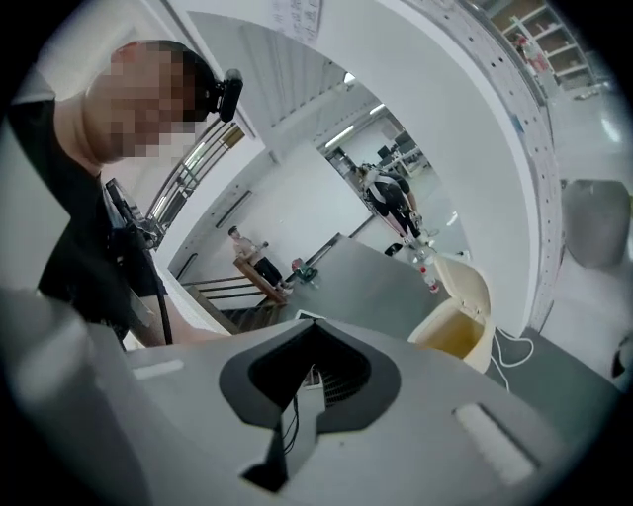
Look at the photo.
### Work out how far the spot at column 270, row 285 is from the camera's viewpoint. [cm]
The depth is 307.5 cm.

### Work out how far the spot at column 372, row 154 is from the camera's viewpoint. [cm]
The depth is 476.4 cm.

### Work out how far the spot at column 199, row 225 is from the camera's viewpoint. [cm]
The depth is 265.1 cm.

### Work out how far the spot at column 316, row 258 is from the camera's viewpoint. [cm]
The depth is 383.2 cm.

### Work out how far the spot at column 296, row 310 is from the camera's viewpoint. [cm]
The depth is 232.8 cm.

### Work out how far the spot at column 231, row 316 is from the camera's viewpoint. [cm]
The depth is 251.2 cm.

